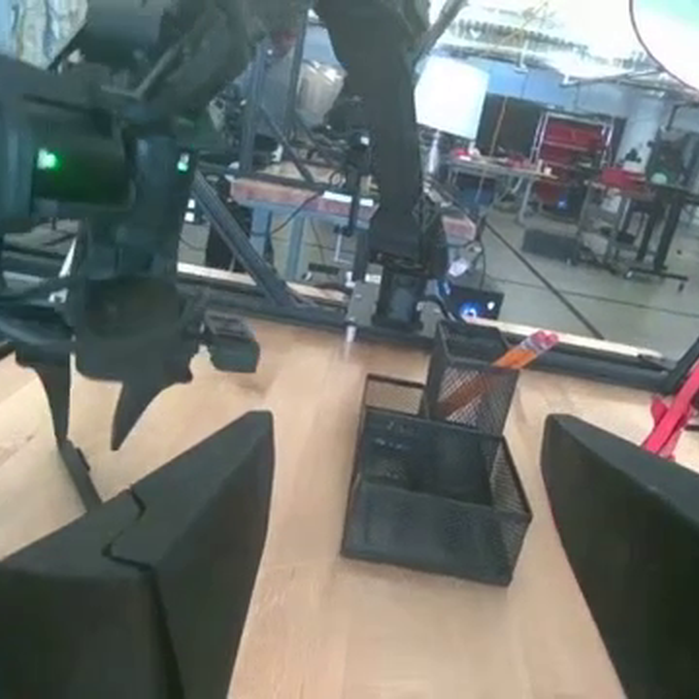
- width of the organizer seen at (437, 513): 13 cm.
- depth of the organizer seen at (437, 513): 38 cm.
